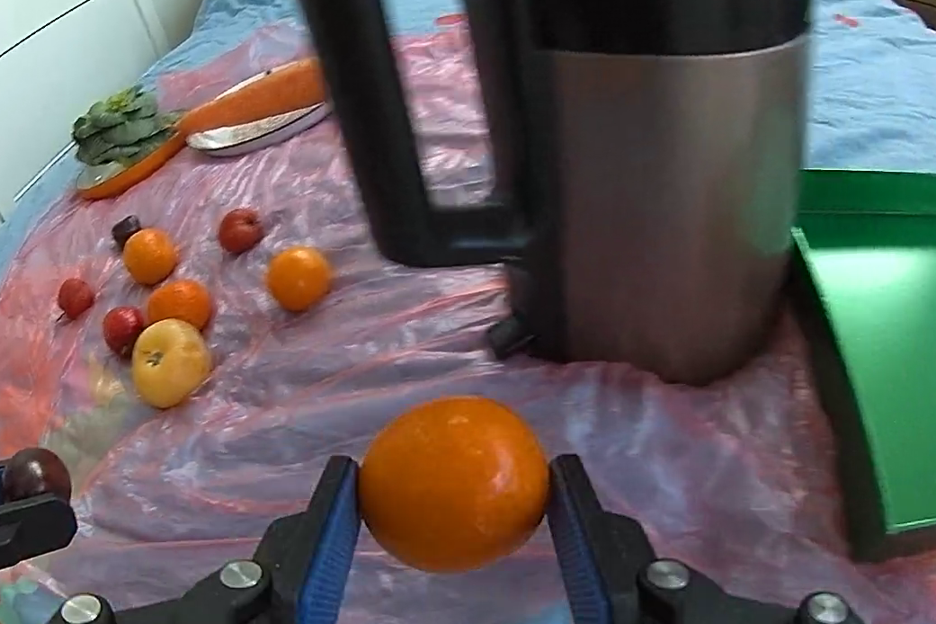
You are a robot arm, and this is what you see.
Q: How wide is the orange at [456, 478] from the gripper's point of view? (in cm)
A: 4.0 cm
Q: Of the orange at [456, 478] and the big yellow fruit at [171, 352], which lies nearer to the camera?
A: the orange
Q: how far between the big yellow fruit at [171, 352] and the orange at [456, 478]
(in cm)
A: 25.1 cm
